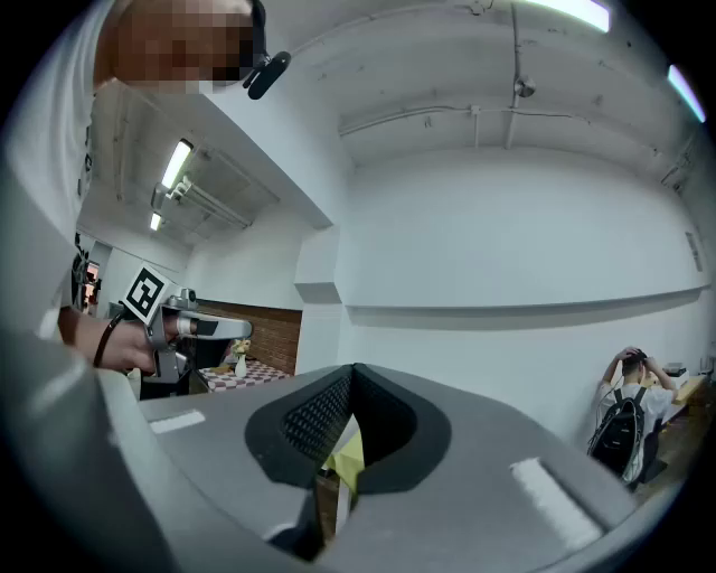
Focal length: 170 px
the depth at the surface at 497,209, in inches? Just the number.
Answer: 42.7
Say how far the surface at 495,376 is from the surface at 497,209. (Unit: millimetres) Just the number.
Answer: 1288
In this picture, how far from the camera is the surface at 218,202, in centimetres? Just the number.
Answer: 207.5
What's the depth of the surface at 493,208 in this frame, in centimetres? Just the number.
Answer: 109.9
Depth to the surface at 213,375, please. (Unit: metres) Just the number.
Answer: 1.063
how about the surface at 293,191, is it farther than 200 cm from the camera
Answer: No
